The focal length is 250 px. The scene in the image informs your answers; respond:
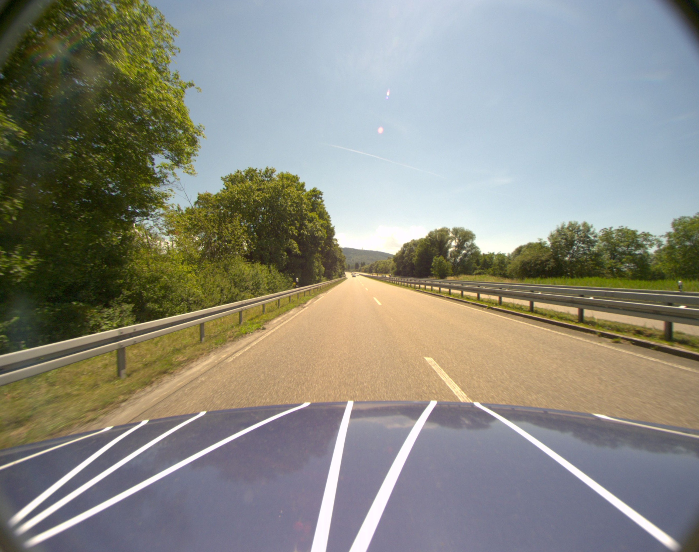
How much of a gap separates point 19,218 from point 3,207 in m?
0.27

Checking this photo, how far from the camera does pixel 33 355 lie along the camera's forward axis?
198 inches

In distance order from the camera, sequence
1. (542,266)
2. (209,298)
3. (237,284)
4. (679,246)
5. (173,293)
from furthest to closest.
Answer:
1. (679,246)
2. (542,266)
3. (237,284)
4. (209,298)
5. (173,293)

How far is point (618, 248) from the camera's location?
50967 millimetres

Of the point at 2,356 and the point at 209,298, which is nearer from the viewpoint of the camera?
the point at 2,356

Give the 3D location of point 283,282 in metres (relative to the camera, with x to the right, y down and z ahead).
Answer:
(-5.79, 0.28, 21.14)

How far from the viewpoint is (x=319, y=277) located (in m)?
36.8

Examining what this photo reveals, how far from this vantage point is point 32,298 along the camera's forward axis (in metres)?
4.76

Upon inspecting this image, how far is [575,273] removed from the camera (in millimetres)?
32719

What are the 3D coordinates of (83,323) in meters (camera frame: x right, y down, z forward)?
(-5.78, 0.97, 5.31)

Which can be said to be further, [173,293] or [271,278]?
[271,278]

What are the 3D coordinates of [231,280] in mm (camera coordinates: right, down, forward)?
(-7073, 129, 14529)

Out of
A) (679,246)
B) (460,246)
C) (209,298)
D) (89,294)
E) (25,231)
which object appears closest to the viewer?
(25,231)

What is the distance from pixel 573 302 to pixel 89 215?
559 inches

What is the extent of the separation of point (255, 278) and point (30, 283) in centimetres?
1151

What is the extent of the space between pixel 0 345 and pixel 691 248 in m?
61.1

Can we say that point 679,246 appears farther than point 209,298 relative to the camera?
Yes

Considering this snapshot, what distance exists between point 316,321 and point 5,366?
666 centimetres

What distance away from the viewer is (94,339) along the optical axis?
6004 millimetres

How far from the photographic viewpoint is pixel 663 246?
121 feet

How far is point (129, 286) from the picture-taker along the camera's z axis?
721cm

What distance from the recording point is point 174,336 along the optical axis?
4.82 metres

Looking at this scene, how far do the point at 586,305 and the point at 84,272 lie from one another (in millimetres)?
12581
